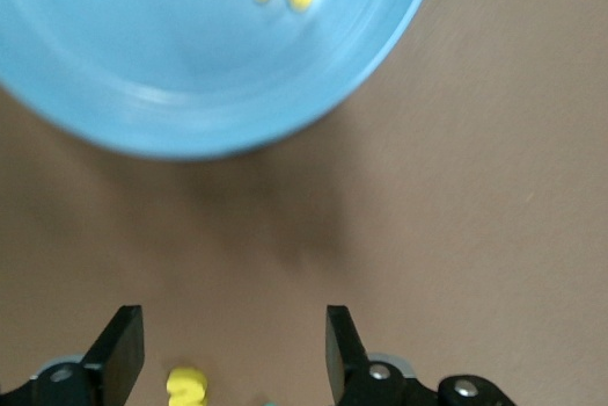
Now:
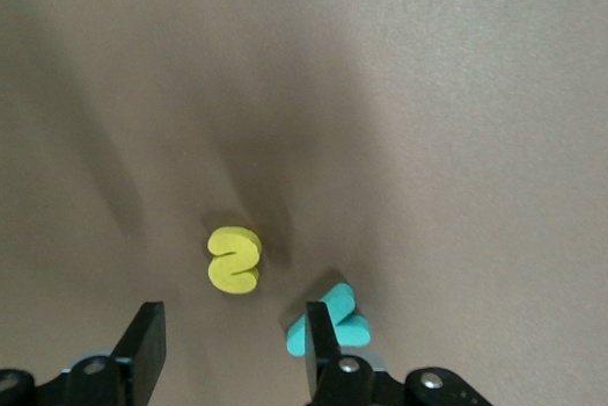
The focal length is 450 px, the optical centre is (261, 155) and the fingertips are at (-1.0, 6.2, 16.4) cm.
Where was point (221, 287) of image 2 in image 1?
out of view
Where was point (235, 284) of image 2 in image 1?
out of view
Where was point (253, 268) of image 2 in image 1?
[201, 401]
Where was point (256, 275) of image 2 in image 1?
out of view
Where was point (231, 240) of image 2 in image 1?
[183, 382]
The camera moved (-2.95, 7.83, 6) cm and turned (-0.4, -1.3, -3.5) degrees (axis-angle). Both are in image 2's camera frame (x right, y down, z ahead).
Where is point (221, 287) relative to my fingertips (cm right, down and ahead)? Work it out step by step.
Match in image 1: out of view, so can't triangulate
Depth by eye ≈ 16.8 cm
Right of the camera = (x - centre x) · depth / focal length = (221 - 261) · 16.8 / 450 = -1.5 cm
Down from the camera = (y - centre y) · depth / focal length = (287 - 155) · 16.8 / 450 = 4.9 cm
From the fingertips = (right, down, depth) - fingertips = (-1.5, 4.9, 16.8) - (-1.0, 6.2, 16.4) = (-0.5, -1.3, 0.4) cm
Between the fingers? maybe
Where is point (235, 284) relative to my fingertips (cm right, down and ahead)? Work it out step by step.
Match in image 1: out of view, so can't triangulate
Depth by eye ≈ 16.8 cm
Right of the camera = (x - centre x) · depth / focal length = (235 - 261) · 16.8 / 450 = -1.0 cm
Down from the camera = (y - centre y) · depth / focal length = (284 - 155) · 16.8 / 450 = 4.8 cm
From the fingertips = (right, down, depth) - fingertips = (-1.0, 4.8, 16.8) - (-1.0, 6.2, 16.4) = (0.0, -1.4, 0.4) cm
Between the fingers? maybe
